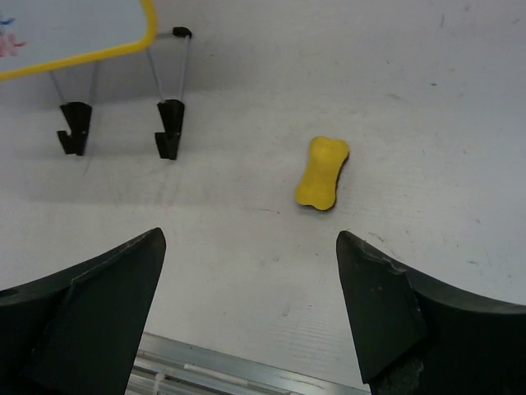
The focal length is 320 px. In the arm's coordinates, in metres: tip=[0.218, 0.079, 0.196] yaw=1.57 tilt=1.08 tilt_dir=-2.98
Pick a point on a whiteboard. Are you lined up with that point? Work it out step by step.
Whiteboard: at (66, 25)
Spot straight below the gripper: (312, 248)
Offset right in the image ≈ -0.145 m
Offset up in the image ≈ 0.153 m
Image right, in the arm's axes = (cos(yaw), sin(yaw)) = (cos(1.57), sin(1.57)) = (0.001, 1.000)
Image up, in the arm's axes = (-sin(yaw), cos(yaw)) = (-1.000, 0.001)
Move = offset right * image right + offset up * image up = -0.145 * (0.001, 1.000) + 0.153 * (-1.000, 0.001) = (-0.153, -0.145) m
Target = tip + move = (0.218, 0.079) + (-0.153, -0.145) = (0.065, -0.066) m
Distance to move = sqrt((-0.153)^2 + (-0.145)^2) = 0.211 m
Lined up (within 0.02 m)? 0.211 >= 0.02, so no
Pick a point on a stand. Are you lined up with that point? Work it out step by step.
Stand: at (168, 132)
Spot straight below the gripper: (312, 248)
Offset right in the image ≈ -0.159 m
Offset up in the image ≈ 0.133 m
Image right, in the arm's axes = (cos(yaw), sin(yaw)) = (cos(1.57), sin(1.57)) = (0.001, 1.000)
Image up, in the arm's axes = (-sin(yaw), cos(yaw)) = (-1.000, 0.001)
Move = offset right * image right + offset up * image up = -0.159 * (0.001, 1.000) + 0.133 * (-1.000, 0.001) = (-0.133, -0.159) m
Target = tip + move = (0.218, 0.079) + (-0.133, -0.159) = (0.085, -0.080) m
Distance to move = sqrt((-0.133)^2 + (-0.159)^2) = 0.207 m
Lined up (within 0.02 m)? 0.207 >= 0.02, so no
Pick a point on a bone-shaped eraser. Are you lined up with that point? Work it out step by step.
Bone-shaped eraser: at (322, 172)
Spot straight below the gripper: (312, 248)
Offset right in the image ≈ 0.014 m
Offset up in the image ≈ 0.073 m
Image right, in the arm's axes = (cos(yaw), sin(yaw)) = (cos(1.57), sin(1.57)) = (0.001, 1.000)
Image up, in the arm's axes = (-sin(yaw), cos(yaw)) = (-1.000, 0.001)
Move = offset right * image right + offset up * image up = 0.014 * (0.001, 1.000) + 0.073 * (-1.000, 0.001) = (-0.073, 0.014) m
Target = tip + move = (0.218, 0.079) + (-0.073, 0.014) = (0.145, 0.093) m
Distance to move = sqrt((-0.073)^2 + 0.014^2) = 0.074 m
Lined up (within 0.02 m)? 0.074 >= 0.02, so no
